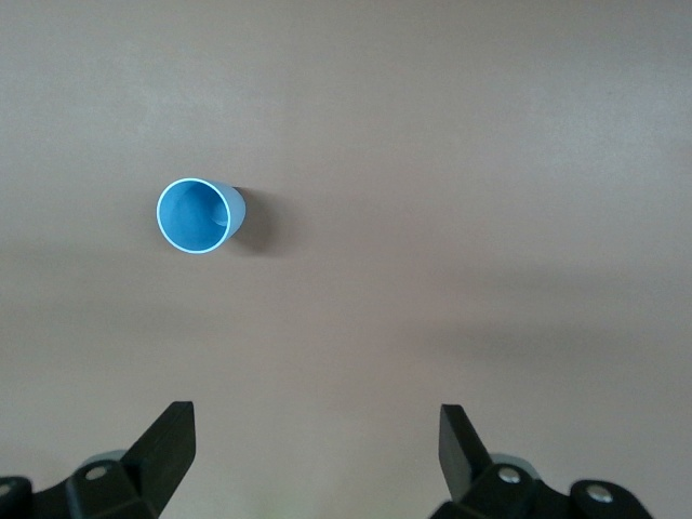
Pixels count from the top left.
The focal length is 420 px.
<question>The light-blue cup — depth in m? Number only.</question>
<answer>0.525</answer>
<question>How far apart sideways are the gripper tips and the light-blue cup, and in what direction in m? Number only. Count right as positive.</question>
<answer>-0.172</answer>
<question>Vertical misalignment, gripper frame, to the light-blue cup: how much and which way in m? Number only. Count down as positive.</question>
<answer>-0.080</answer>
